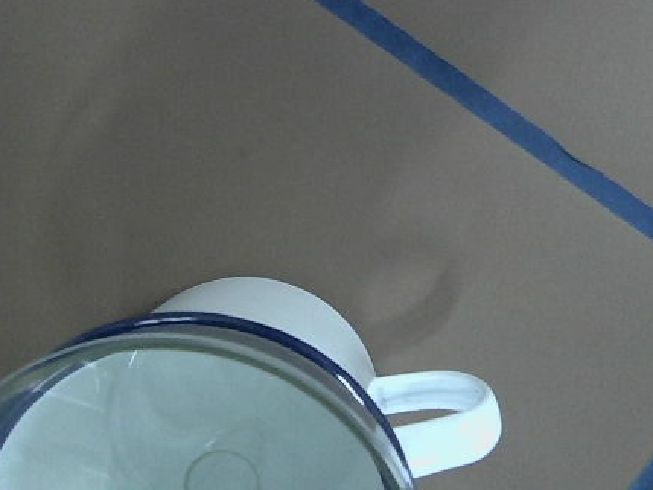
Seen from the camera, the point at (370, 264) lies at a depth of 260 mm.
The point at (70, 79) sits 261 mm from the camera.
The depth at the point at (629, 116) is 249 mm.
Measured from the camera, the point at (527, 309) is 258 mm away.
The direct distance between the point at (70, 79) and the point at (282, 210) works out to 90 mm.
Relative to the camera, the point at (282, 210) sits at a depth of 260 mm.
In this image, the depth of the point at (334, 98) is roughly 255 mm.
Relative to the camera, the point at (140, 15) sits at a depth of 257 mm.
